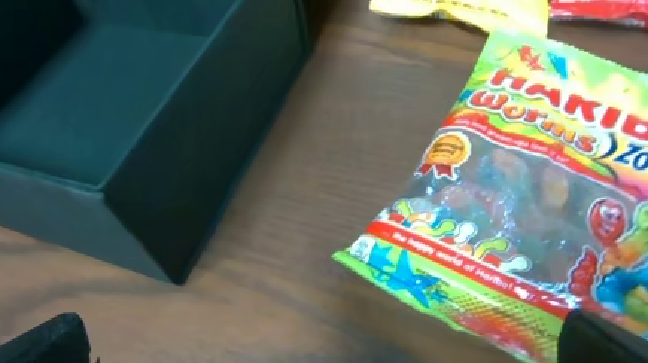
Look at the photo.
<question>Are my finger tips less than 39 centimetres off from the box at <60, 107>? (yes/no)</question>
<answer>yes</answer>
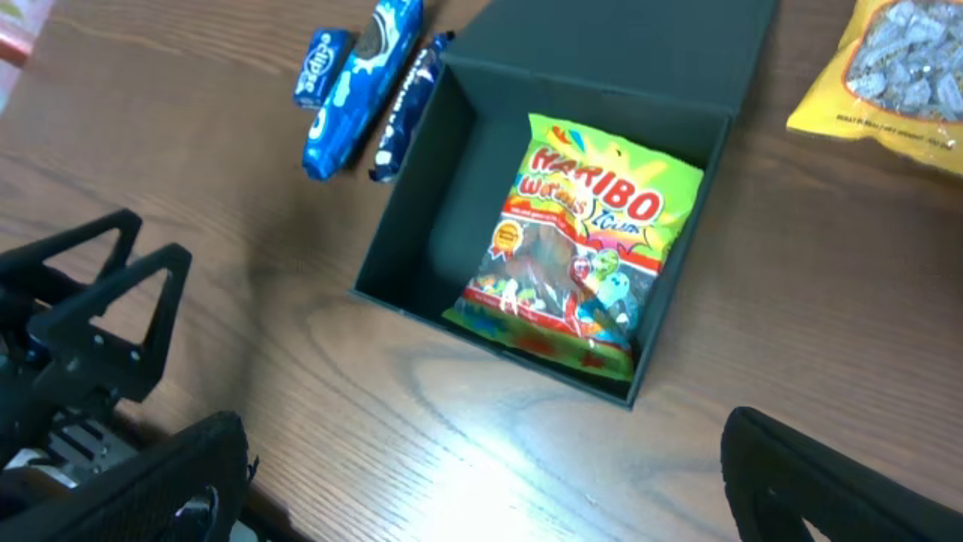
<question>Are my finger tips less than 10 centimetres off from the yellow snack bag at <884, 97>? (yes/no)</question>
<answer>no</answer>
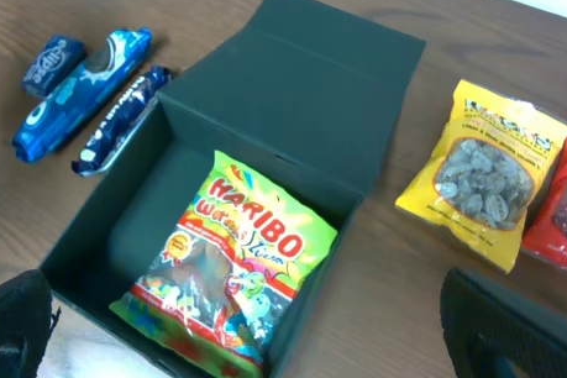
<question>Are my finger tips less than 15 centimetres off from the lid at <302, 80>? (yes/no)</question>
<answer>no</answer>
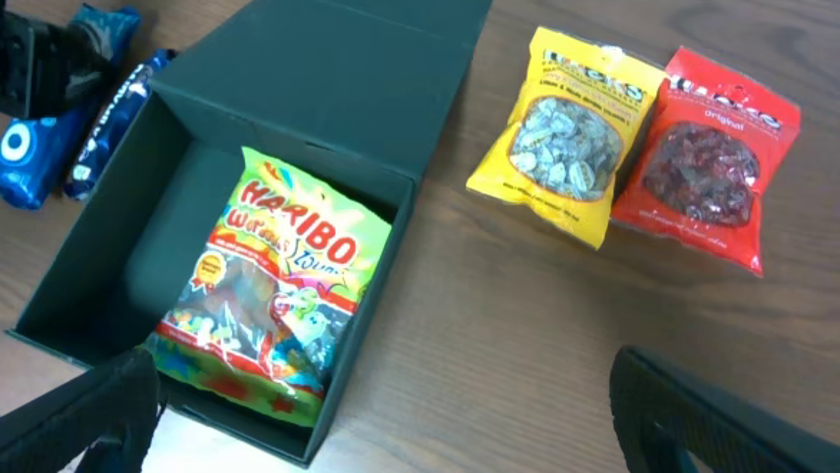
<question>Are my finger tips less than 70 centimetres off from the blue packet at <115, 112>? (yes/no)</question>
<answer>yes</answer>
